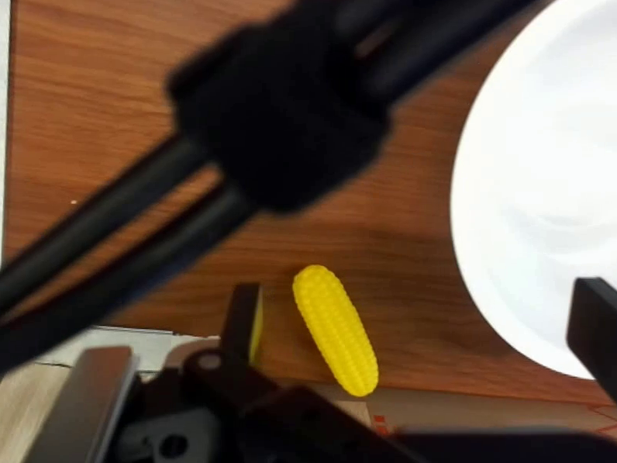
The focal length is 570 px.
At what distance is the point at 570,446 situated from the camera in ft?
0.29

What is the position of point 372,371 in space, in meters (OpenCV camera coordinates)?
(0.037, 0.080, 0.325)

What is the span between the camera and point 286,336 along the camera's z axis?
1.117 ft

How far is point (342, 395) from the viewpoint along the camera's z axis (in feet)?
1.16

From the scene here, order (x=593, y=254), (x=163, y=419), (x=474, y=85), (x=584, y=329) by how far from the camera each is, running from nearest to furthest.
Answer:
(x=163, y=419) → (x=584, y=329) → (x=474, y=85) → (x=593, y=254)

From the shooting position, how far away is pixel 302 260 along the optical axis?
329 mm

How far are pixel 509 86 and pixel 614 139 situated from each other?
0.12 m

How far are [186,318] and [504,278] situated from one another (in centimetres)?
17.9

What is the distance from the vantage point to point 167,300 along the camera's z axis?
1.069ft

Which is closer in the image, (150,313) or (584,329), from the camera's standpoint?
(584,329)

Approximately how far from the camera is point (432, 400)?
1.196 ft

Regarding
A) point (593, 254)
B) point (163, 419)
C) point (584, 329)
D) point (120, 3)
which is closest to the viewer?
point (163, 419)

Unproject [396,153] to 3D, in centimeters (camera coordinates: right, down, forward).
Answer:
(4.9, -4.3, 31.9)

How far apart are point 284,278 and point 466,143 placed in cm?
13.3

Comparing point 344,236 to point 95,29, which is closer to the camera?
point 95,29

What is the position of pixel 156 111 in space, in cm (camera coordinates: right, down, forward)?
(-7.9, -6.2, 29.8)

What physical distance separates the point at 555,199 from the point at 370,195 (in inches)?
4.34

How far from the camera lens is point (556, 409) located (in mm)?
379

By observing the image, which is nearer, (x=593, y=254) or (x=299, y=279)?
(x=299, y=279)

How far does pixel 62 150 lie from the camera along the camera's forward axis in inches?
11.75

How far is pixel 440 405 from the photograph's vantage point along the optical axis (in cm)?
36.2

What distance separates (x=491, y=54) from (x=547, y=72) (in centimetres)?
3.1

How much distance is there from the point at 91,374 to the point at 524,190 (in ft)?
0.92
